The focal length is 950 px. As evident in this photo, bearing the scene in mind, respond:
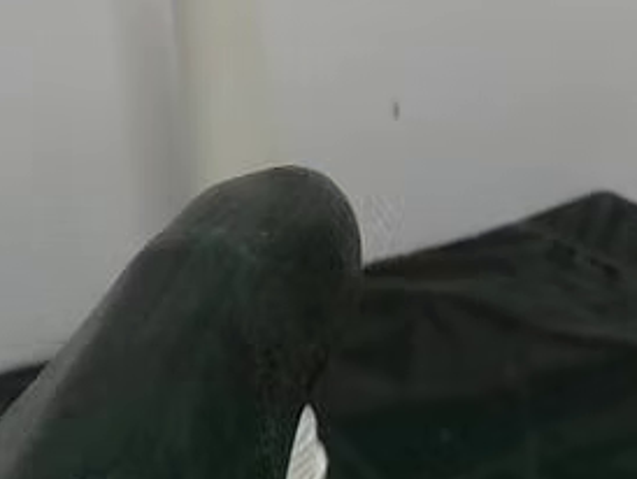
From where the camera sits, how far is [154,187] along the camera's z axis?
54.5cm

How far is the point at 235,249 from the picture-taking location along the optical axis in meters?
0.077

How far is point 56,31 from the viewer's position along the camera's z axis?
19.33 inches

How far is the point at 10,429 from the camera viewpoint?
0.066 meters

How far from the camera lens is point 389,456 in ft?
1.539

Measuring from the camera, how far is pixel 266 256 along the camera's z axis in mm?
79
